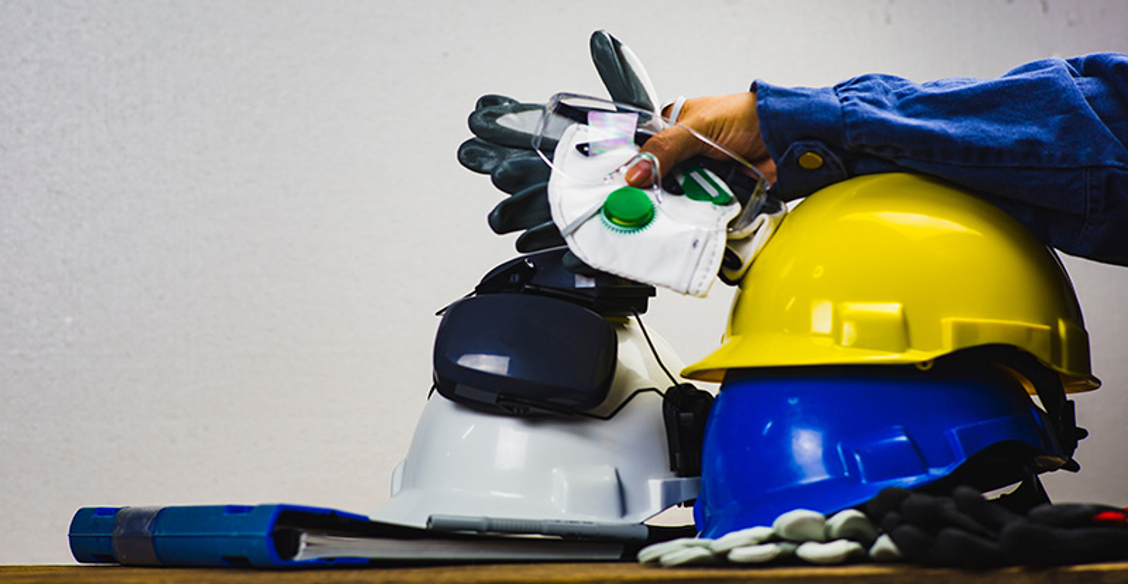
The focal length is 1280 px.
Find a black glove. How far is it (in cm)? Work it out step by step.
Location: (523, 161)
Endpoints: (489, 226), (616, 40)
Size in the image = √((616 - 489)² + (226 - 40)²) = 225 px
Real size ≈ 18.1 cm
Distance = focal length · real size / size in the image = 1280 · 18.1 / 225 = 103.0 cm
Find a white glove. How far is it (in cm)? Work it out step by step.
Location: (783, 543)
Endpoints: (639, 555), (887, 538)
Size in the image = √((887 - 639)² + (555 - 538)²) = 249 px
Real size ≈ 14.2 cm
Distance = focal length · real size / size in the image = 1280 · 14.2 / 249 = 73.0 cm
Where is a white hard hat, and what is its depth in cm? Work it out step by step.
Location: (550, 456)
Endpoints: (372, 515), (666, 430)
Size in the image = √((666 - 372)² + (515 - 430)²) = 306 px
Real size ≈ 22.5 cm
Distance = focal length · real size / size in the image = 1280 · 22.5 / 306 = 94.1 cm
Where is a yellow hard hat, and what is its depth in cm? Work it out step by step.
Location: (900, 284)
Endpoints: (739, 287), (1069, 284)
Size in the image = √((1069 - 739)² + (287 - 284)²) = 330 px
Real size ≈ 22.2 cm
Distance = focal length · real size / size in the image = 1280 · 22.2 / 330 = 86.1 cm
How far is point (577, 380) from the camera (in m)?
0.903
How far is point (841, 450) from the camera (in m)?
0.818
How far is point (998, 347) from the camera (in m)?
0.850
